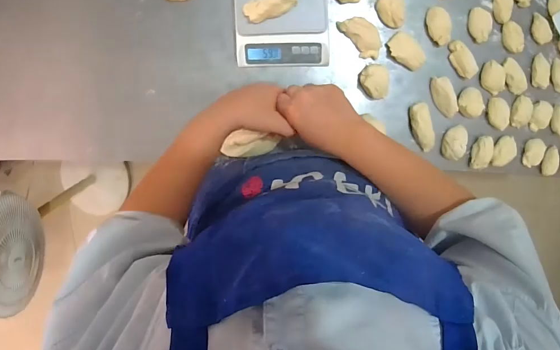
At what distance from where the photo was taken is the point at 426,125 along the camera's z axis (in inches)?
22.28

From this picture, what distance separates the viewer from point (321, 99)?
1.461ft

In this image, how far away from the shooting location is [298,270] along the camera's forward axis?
0.668 ft

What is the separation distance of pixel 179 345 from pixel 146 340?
39mm

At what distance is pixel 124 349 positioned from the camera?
0.652ft

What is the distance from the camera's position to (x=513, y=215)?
313 millimetres

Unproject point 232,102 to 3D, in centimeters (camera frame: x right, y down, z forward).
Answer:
(-6.0, -9.3, 43.9)

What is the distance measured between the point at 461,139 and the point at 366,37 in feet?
0.811

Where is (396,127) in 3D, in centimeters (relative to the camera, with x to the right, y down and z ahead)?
(20.7, -8.3, 58.7)

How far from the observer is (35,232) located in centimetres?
78.8

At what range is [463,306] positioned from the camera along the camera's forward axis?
200 mm

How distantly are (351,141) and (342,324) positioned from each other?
27.0cm

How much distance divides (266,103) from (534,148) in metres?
0.577

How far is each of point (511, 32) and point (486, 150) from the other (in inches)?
9.22

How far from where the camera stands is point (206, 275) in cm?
23.3

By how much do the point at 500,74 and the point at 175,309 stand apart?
0.653 m

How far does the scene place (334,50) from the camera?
546mm

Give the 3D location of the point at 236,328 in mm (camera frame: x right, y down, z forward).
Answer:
(-25, 97, 204)
